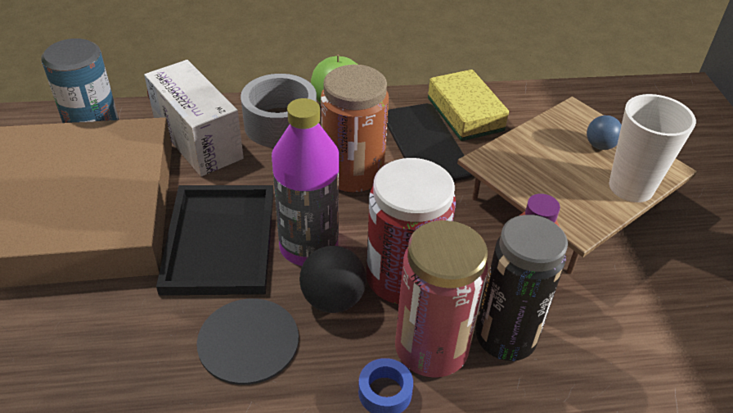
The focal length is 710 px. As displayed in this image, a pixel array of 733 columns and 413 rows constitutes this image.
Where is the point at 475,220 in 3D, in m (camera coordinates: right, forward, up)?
(0.127, 0.818, -0.016)

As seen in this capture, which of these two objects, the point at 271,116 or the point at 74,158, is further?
the point at 271,116

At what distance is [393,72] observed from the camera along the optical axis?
2499 millimetres

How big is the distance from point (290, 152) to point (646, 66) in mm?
2248

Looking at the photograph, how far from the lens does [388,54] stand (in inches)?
101.64

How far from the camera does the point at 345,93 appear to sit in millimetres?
755

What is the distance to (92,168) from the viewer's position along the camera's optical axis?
79.3cm

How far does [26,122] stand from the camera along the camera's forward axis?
0.921 meters

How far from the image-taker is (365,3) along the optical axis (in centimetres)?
284.4

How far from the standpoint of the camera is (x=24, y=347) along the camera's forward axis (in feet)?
2.219

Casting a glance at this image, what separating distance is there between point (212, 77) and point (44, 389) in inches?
75.40

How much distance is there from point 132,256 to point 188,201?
119 millimetres

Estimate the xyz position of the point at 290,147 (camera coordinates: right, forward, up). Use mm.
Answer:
(-71, 665, 55)

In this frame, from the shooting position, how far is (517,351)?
0.665 meters

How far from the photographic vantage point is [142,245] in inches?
28.08

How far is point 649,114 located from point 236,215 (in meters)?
0.465

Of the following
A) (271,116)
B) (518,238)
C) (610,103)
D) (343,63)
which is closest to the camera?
(518,238)

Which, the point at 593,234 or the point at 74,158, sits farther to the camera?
the point at 74,158

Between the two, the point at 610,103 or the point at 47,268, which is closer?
the point at 47,268

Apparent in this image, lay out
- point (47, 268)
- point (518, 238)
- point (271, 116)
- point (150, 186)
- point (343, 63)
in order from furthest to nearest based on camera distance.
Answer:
point (343, 63) > point (271, 116) > point (150, 186) > point (47, 268) > point (518, 238)

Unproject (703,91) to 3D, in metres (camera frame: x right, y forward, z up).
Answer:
(0.486, 1.019, 0.166)

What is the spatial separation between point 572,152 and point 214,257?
42.2 cm

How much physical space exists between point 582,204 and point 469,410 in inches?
10.14
